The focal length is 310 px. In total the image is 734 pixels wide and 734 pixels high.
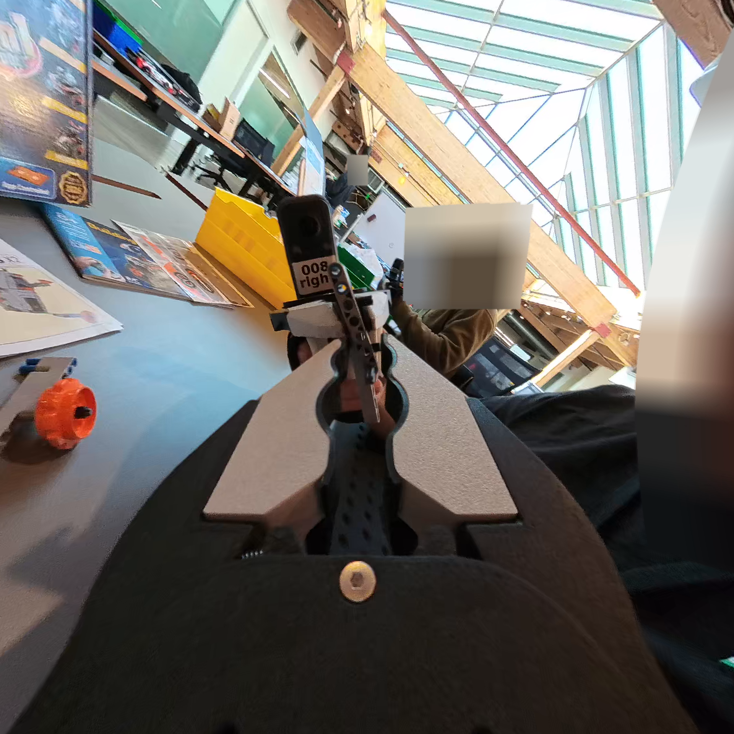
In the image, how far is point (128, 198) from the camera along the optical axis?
501mm

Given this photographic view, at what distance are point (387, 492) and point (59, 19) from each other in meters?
0.534

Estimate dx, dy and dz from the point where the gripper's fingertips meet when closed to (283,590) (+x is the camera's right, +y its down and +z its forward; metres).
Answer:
(-0.013, 0.050, -0.104)

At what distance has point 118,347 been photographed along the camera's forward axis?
0.262 metres

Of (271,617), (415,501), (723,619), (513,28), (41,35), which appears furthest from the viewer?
(513,28)

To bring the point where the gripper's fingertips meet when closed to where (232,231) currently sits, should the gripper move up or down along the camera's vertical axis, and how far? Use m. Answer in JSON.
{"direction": "up", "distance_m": 0.222}

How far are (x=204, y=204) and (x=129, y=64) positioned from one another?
5.907 ft

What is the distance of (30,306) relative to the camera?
0.761 ft

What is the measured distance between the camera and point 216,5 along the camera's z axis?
4.369 metres

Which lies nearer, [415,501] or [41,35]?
[415,501]

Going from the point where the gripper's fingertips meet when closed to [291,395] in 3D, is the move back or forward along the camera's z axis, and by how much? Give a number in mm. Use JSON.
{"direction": "back", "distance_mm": 56}

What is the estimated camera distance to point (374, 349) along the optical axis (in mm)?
153

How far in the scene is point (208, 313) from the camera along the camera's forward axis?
406 mm

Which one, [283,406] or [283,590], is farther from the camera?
[283,406]

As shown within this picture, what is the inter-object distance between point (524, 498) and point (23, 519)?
218 mm

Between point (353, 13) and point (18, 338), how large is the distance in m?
6.952

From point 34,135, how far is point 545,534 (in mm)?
464

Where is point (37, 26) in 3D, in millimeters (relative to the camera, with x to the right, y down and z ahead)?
(-274, -283, 256)

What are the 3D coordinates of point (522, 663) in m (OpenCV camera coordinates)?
(0.021, 0.040, 0.042)

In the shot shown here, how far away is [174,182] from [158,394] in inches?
32.31

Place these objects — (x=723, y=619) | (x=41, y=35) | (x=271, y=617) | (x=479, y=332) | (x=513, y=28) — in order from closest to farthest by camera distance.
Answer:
1. (x=271, y=617)
2. (x=723, y=619)
3. (x=41, y=35)
4. (x=479, y=332)
5. (x=513, y=28)

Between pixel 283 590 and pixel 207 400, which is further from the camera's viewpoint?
pixel 207 400

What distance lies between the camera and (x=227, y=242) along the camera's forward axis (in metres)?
0.548

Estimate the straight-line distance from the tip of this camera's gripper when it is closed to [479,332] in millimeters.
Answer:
1179

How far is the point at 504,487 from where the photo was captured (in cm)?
6.9

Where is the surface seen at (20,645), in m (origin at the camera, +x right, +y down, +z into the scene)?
(-0.136, 0.109, 0.121)

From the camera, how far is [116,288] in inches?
12.52
